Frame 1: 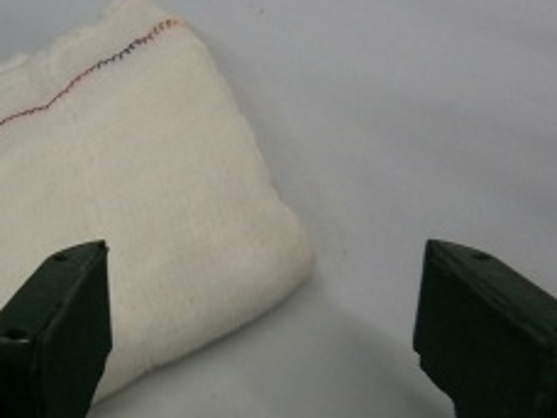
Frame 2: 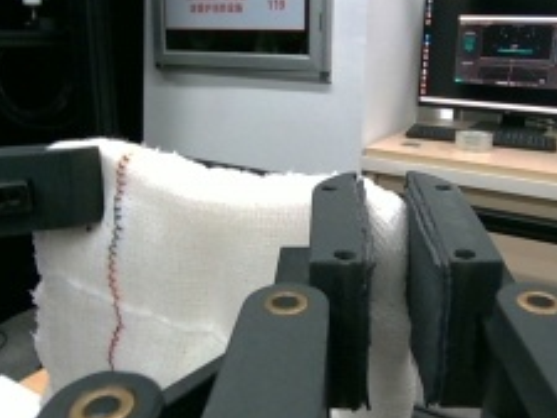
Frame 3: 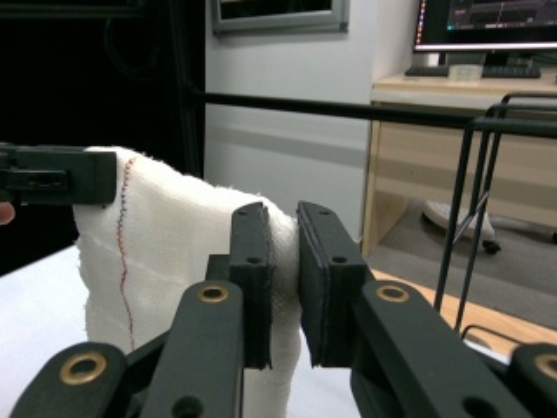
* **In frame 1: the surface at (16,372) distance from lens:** 61 millimetres
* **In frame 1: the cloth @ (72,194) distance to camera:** 150 millimetres
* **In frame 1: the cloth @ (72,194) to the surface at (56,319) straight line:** 89 millimetres
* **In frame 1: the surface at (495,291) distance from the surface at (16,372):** 67 millimetres
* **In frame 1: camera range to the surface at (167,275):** 132 millimetres
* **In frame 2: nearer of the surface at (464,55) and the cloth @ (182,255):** The cloth @ (182,255)
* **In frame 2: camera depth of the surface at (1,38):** 1399 millimetres
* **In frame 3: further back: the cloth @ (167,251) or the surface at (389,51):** The surface at (389,51)
